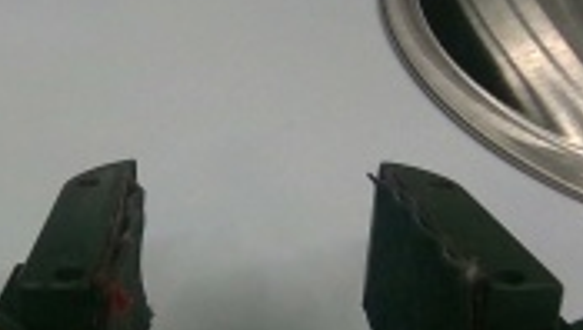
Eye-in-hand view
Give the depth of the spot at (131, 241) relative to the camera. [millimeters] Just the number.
84

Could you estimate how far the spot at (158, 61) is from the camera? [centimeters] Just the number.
17.0

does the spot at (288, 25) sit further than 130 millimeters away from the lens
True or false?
true

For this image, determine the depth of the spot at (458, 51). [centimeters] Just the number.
17.3

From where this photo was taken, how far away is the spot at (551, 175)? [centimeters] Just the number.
15.3

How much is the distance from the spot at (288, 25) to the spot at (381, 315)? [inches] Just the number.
4.3

